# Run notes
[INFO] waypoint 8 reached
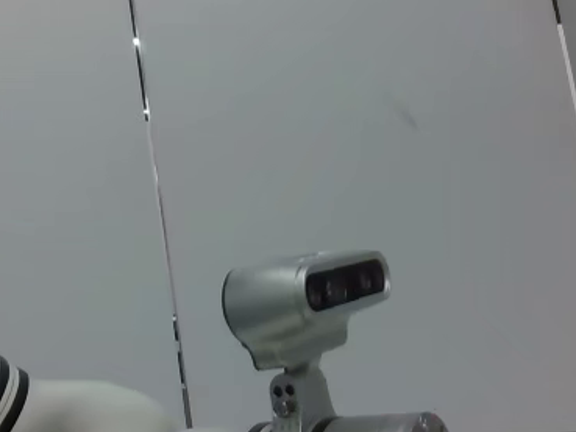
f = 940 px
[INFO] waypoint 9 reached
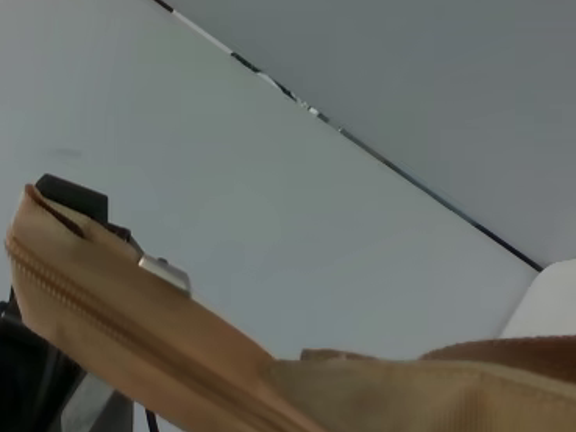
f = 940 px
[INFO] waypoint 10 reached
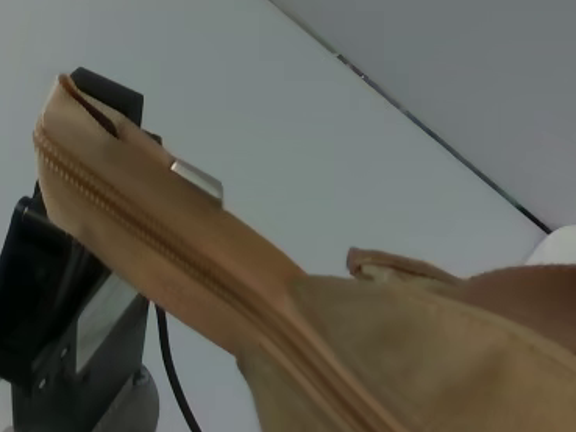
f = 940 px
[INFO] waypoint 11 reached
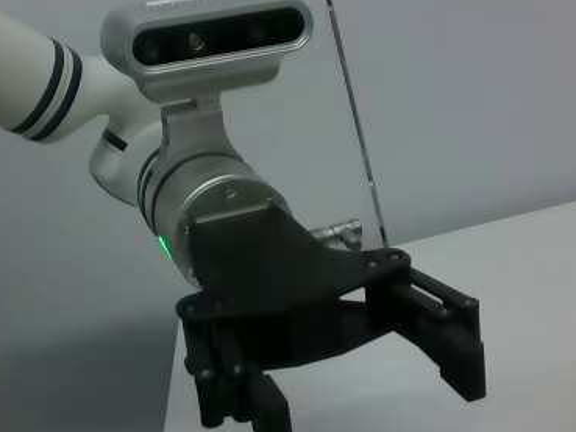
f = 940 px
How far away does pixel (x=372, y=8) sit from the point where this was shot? 31.1 in
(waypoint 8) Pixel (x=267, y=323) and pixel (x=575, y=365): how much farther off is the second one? 14.5 in
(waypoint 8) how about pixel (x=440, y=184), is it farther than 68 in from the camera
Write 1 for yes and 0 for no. 0
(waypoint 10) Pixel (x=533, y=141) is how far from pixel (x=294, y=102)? 8.2 in
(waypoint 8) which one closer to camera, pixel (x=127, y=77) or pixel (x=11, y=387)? pixel (x=11, y=387)
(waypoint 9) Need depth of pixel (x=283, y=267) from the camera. 33.2 in
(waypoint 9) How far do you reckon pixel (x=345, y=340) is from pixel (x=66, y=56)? 14.0 in
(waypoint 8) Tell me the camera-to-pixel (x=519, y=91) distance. 35.0 in
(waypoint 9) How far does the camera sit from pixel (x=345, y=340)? 33.4 in
